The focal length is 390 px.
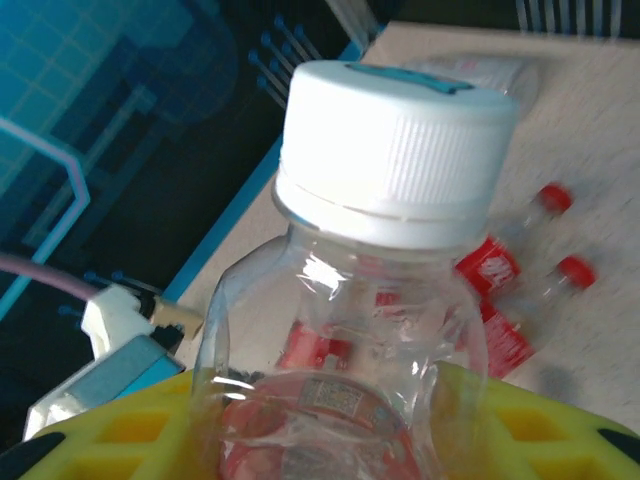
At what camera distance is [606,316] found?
0.340 meters

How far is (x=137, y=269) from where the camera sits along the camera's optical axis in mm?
705

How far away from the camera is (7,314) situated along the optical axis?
60.9 cm

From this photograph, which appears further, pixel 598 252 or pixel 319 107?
pixel 598 252

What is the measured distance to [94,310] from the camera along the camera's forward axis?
161 millimetres

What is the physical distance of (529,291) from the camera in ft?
1.256

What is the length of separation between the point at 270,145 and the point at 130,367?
2.158 feet

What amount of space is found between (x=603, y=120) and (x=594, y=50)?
0.103 meters

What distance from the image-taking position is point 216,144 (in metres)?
0.687

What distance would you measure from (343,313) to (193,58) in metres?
0.644

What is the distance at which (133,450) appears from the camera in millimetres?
58

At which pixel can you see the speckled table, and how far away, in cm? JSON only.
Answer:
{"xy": [600, 130], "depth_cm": 41.0}

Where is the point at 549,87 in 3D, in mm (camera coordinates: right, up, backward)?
(273, 188, -464)

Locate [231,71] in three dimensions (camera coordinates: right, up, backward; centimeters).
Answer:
(-14.9, 28.6, -64.6)

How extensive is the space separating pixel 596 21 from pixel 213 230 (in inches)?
25.29

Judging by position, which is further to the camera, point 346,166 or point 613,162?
point 613,162

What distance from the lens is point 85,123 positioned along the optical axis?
0.558 metres

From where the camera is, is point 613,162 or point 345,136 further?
point 613,162
